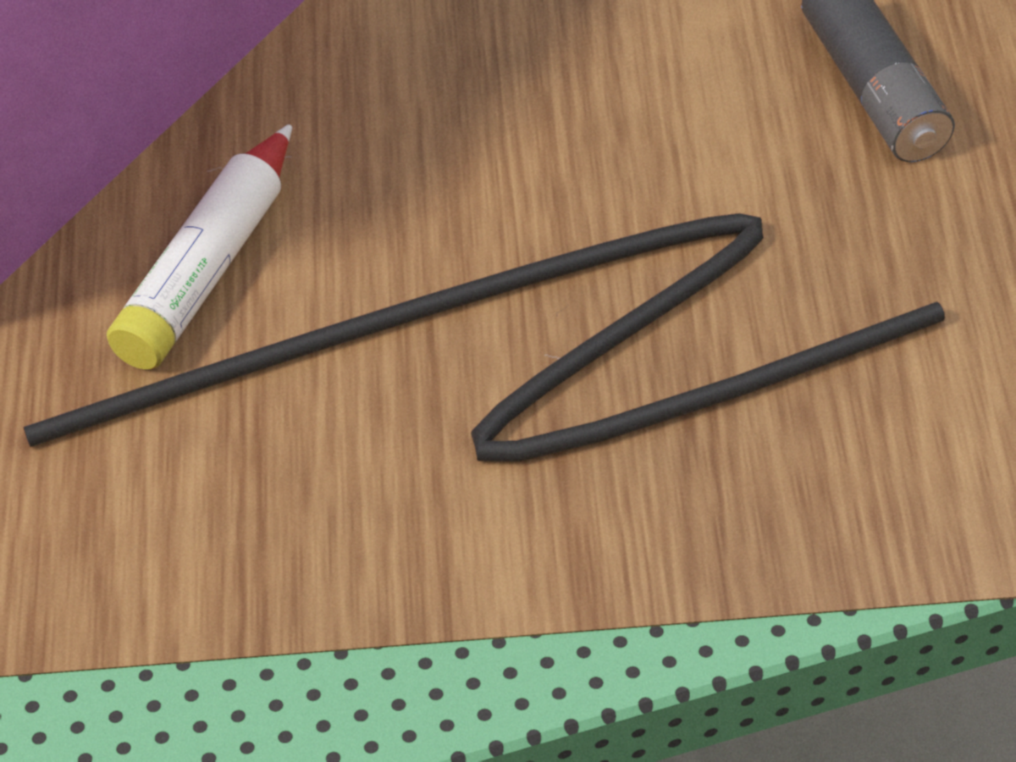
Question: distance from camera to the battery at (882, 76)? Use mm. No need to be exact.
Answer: 775

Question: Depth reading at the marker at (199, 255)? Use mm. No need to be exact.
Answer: 742

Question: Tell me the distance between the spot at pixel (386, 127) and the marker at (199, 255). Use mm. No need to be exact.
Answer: 88

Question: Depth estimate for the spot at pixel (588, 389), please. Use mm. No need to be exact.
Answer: 725

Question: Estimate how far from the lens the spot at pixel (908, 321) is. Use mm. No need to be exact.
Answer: 728

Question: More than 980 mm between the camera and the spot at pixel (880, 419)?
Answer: nope

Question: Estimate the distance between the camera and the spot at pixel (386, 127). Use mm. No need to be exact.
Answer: 798

